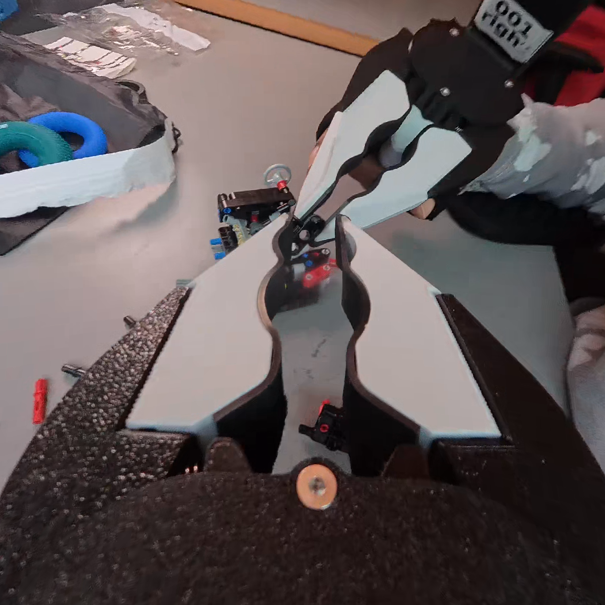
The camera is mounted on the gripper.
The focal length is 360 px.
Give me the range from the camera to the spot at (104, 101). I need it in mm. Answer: 327 millimeters.
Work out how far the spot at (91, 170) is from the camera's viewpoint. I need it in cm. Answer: 26.3 centimeters.
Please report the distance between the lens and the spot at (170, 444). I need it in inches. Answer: 2.6 inches.
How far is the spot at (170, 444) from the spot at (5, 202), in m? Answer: 0.274 meters.
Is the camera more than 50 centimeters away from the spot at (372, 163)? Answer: No.
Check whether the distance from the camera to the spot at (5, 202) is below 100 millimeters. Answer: No.
